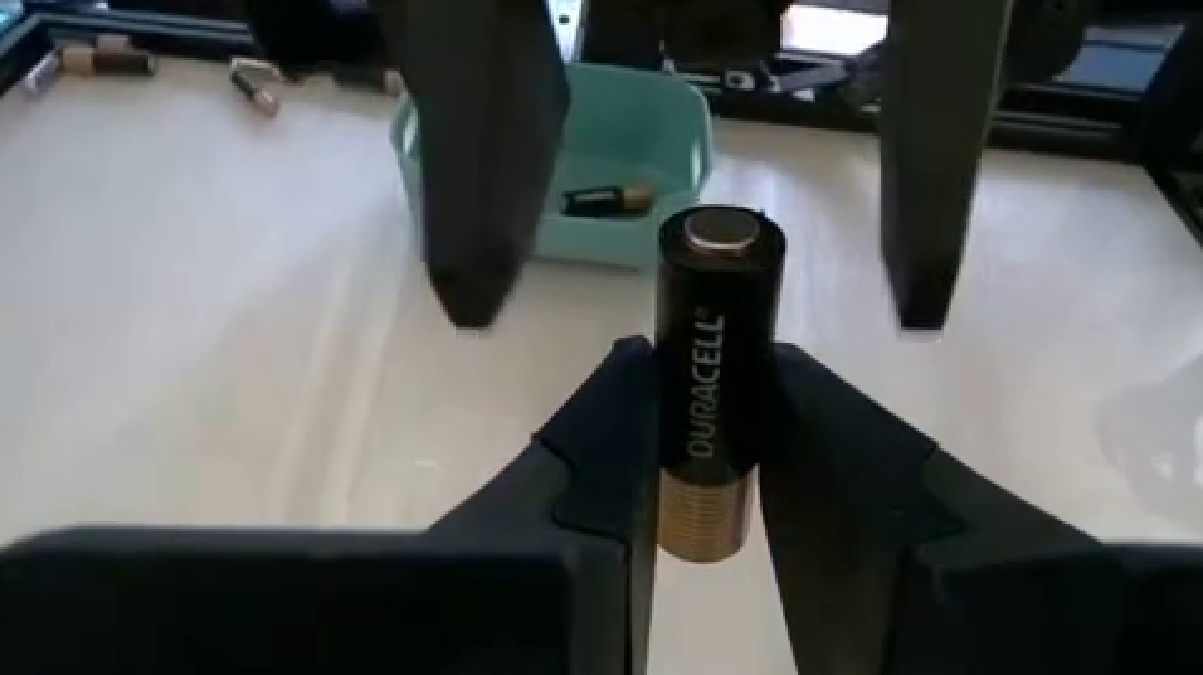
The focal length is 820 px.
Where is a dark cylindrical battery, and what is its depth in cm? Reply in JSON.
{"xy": [718, 283], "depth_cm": 9.0}
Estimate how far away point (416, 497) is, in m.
0.316
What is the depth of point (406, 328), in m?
0.376
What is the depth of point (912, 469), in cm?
7.0
